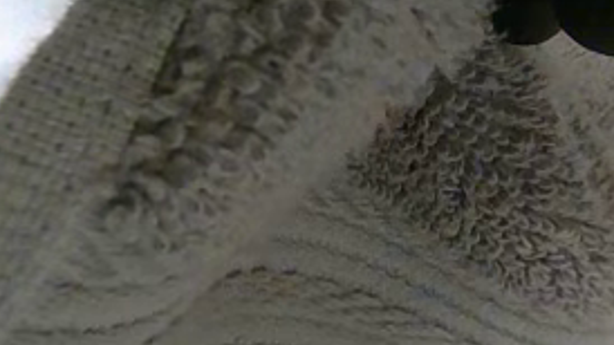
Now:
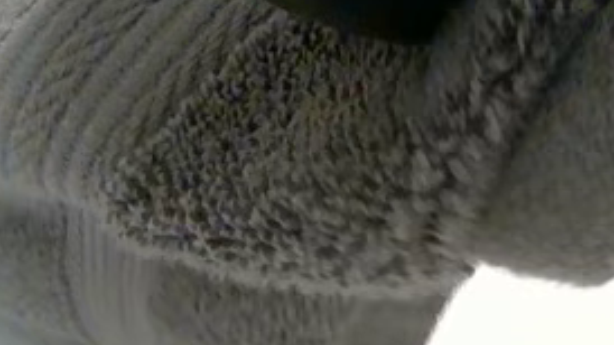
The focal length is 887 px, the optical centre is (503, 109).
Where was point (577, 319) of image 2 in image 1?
out of view
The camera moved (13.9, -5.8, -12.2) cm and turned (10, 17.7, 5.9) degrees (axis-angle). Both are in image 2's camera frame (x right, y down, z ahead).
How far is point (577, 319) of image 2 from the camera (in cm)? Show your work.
Same point in image 1: out of view, so can't triangulate
Estimated depth ≈ 64.7 cm
